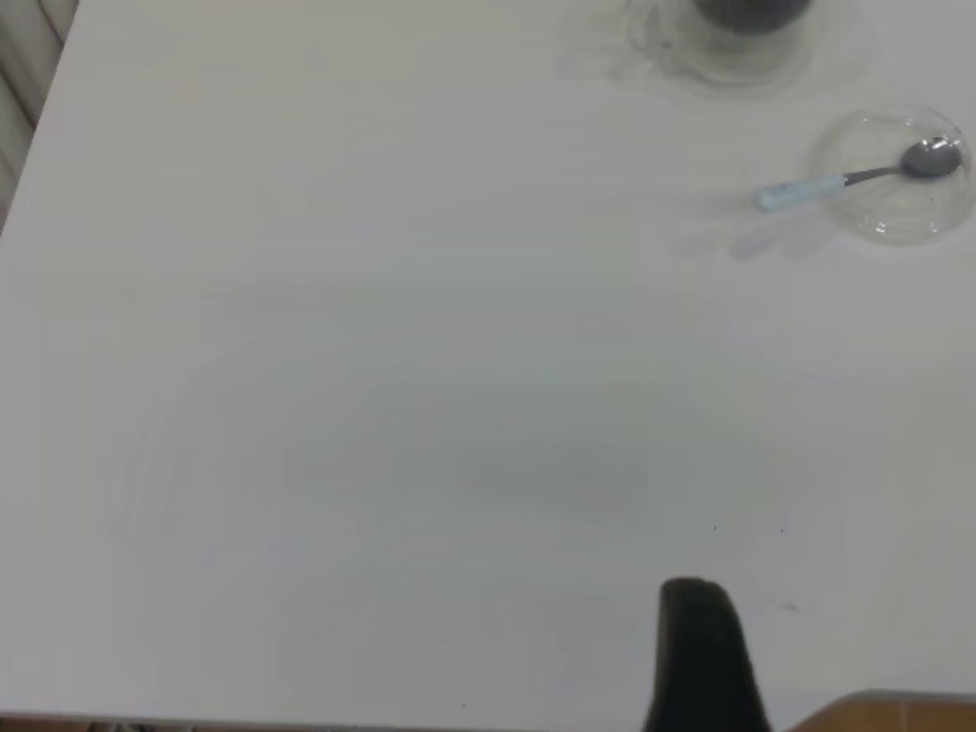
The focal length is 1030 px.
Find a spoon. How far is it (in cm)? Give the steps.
Pixel: (934, 158)
Edges: (752, 198), (959, 152)
Size in pixels = sqrt((959 - 752)^2 + (198 - 152)^2) = 212 px
True size ≈ 11.9 cm
Distance = focal length * true size / size in pixels = 1030 * 11.9 / 212 = 57.8 cm
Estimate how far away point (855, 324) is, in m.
0.532
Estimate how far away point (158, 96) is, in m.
0.596
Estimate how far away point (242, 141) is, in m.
0.582
